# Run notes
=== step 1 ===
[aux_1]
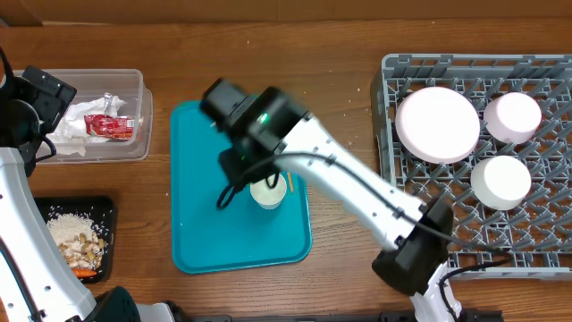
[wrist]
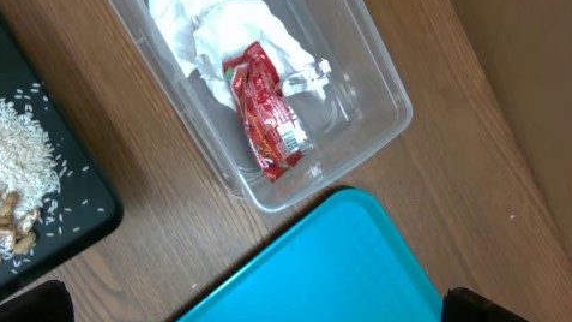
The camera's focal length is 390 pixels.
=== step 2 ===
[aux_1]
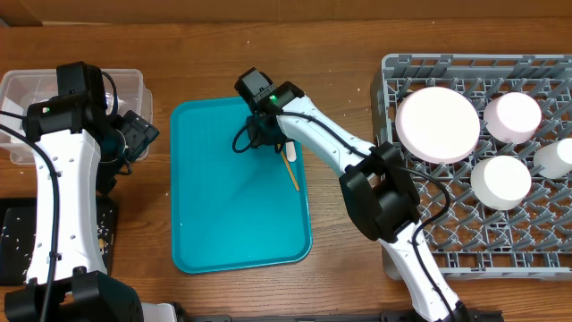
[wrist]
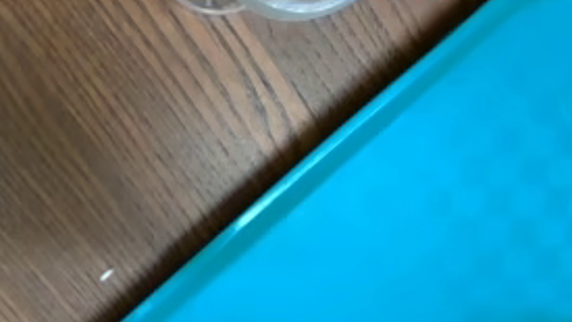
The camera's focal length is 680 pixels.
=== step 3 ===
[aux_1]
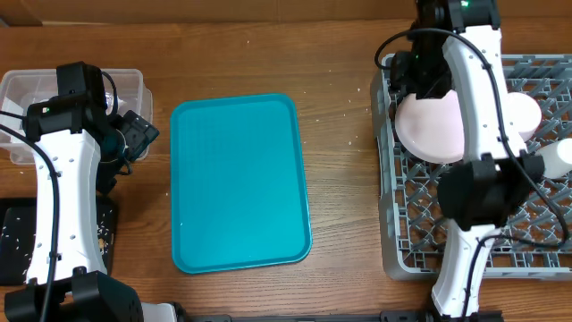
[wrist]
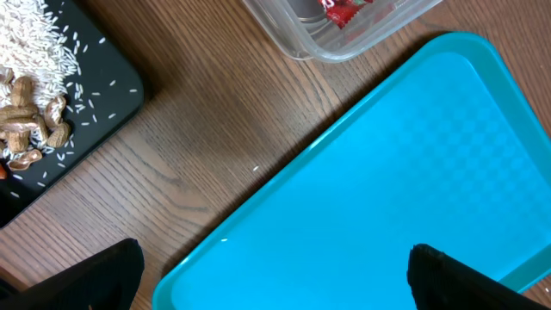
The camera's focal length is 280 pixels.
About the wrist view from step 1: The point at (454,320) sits 94 mm from the camera.
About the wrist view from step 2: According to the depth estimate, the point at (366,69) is 270 mm from the camera.
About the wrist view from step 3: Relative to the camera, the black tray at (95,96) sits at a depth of 232 mm.
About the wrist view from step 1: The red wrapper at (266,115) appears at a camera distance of 390 mm.
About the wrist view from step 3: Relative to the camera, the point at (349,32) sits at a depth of 207 mm.
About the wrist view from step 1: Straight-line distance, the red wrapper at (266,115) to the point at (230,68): 59 mm.
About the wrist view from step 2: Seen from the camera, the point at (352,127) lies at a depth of 256 mm.
